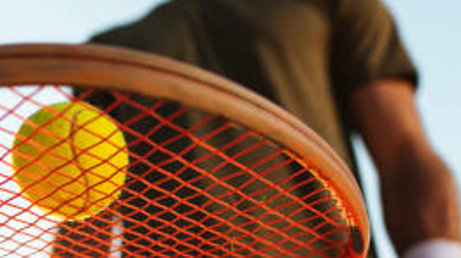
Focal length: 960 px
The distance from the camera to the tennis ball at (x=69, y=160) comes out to 23.0 in.
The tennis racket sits 24.9 in from the camera.
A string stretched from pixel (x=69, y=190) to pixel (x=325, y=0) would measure 15.1 in.
